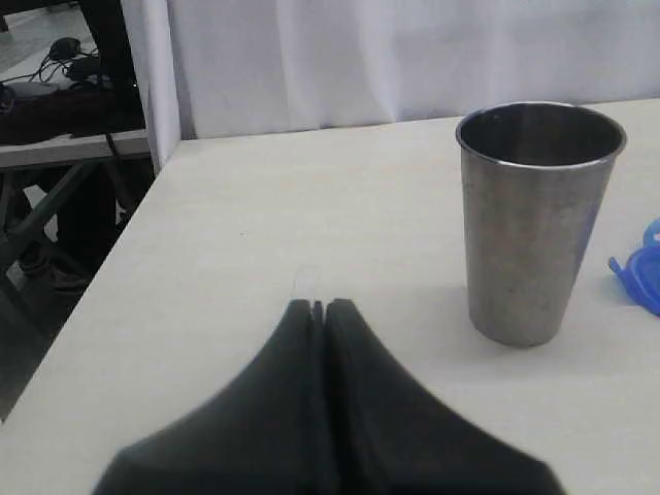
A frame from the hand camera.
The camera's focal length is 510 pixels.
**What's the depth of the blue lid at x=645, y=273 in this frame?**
0.375 metres.

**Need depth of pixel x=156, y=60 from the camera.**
About 0.617 metres from the camera.

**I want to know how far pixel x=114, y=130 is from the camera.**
0.834 metres.

